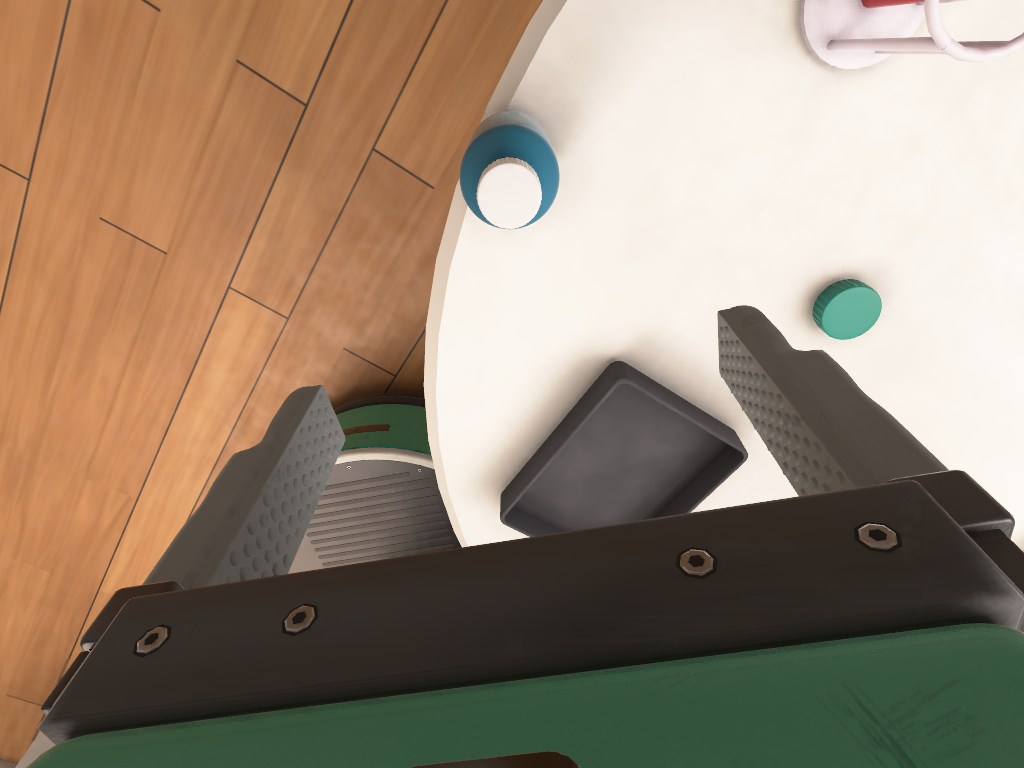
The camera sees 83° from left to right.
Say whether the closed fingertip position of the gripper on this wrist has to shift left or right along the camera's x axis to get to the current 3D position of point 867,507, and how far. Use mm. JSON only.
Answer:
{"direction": "right", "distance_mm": 41}

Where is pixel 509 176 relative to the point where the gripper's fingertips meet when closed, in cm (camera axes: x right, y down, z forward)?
(-0.3, -9.8, 11.3)

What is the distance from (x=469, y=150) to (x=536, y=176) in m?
0.051

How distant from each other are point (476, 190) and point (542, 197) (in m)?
0.036

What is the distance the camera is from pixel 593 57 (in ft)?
1.205

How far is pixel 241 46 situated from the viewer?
98.4 centimetres

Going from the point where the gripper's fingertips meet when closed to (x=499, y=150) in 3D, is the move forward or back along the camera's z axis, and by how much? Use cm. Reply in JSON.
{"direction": "forward", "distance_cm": 13.5}

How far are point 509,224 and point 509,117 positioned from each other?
9.1 cm

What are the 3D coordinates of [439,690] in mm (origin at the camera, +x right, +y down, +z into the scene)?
(-8, 34, 64)

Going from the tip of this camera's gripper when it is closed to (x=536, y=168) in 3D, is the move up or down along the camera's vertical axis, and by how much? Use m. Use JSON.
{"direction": "up", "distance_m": 0.111}

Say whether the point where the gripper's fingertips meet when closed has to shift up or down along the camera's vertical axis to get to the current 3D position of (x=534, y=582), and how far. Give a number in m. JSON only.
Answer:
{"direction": "down", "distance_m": 0.026}

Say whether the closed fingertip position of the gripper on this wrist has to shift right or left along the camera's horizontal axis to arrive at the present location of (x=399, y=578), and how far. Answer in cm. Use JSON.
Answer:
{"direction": "left", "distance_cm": 1.7}

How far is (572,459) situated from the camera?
0.520 metres

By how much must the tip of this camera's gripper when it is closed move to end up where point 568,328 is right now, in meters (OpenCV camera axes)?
(0.043, -0.043, 0.297)

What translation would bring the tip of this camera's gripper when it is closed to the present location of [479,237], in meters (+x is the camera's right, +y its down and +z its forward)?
(-0.026, -0.106, 0.260)

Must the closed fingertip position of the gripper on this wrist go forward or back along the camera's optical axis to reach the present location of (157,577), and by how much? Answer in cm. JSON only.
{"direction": "back", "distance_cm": 5.8}

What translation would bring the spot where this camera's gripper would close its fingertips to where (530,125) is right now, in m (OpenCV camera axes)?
(0.008, -0.144, 0.160)

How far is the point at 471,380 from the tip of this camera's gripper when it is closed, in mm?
323

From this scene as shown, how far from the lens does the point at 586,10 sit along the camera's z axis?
1.164 ft

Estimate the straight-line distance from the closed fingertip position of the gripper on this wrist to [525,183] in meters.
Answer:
0.149
